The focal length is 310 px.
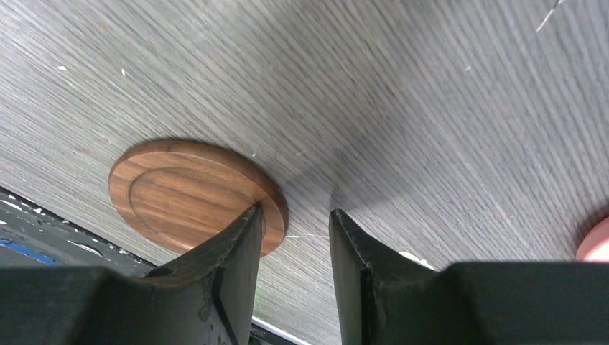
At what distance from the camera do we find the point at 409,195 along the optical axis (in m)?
0.139

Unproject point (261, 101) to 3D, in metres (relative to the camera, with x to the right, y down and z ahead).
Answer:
(-0.014, -0.027, 0.114)

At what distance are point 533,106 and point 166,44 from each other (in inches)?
4.90

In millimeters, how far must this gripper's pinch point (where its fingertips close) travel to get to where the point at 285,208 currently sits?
6

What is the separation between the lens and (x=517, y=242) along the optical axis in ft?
0.507

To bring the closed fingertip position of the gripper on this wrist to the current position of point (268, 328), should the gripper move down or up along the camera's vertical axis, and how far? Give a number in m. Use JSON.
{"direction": "down", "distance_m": 0.120}

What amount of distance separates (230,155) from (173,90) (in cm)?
3.4

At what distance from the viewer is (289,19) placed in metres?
0.093

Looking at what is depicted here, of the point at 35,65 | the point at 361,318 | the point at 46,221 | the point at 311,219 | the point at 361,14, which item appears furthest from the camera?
the point at 46,221

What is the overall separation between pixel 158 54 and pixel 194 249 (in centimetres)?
6.7

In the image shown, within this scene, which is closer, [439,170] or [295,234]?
[439,170]

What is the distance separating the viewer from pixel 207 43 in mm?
101

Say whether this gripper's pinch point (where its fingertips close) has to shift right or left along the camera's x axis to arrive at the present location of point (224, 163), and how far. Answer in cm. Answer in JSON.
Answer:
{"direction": "left", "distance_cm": 2.9}

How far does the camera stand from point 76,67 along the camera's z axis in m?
0.113

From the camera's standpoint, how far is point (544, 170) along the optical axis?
12.1 centimetres

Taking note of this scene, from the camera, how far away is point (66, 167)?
154mm

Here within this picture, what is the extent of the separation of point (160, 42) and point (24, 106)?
76 mm

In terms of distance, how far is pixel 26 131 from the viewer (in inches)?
5.45

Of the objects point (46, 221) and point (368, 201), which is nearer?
point (368, 201)

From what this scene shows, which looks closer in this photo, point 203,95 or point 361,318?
point 361,318

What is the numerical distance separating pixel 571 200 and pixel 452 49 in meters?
0.092

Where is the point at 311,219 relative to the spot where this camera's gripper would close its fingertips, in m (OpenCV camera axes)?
(0.008, 0.004, 0.011)

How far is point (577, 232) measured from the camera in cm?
14.4

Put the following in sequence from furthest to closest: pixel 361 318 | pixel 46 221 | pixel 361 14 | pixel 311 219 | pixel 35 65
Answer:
pixel 46 221 → pixel 311 219 → pixel 35 65 → pixel 361 14 → pixel 361 318

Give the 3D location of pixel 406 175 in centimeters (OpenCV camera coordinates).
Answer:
(4.5, -0.1, 13.1)

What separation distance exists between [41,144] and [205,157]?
84mm

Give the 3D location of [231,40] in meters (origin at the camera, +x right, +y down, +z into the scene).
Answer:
(-0.022, -0.044, 0.099)
